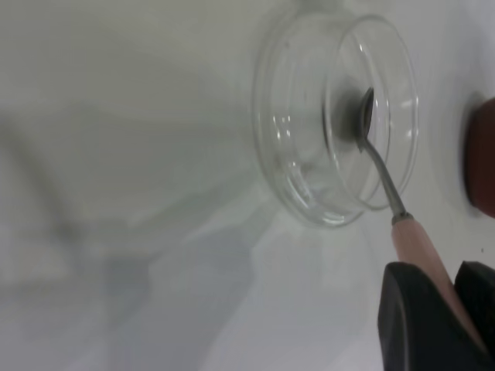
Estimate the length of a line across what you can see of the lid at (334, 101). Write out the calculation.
Actual size ≈ 9.5 cm
Opposite edges: (334, 17), (334, 226)
Apparent size = 226 − 17 = 209 px
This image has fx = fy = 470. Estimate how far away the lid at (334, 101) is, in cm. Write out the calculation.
Distance = focal length × actual size / apparent size = 470 × 9.5 / 209 = 21.4 cm
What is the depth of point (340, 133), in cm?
21.9
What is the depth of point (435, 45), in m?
0.30
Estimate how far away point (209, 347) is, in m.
0.16
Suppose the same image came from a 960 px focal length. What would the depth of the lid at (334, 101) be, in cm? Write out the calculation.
Distance = focal length × actual size / apparent size = 960 × 9.5 / 209 = 43.6 cm
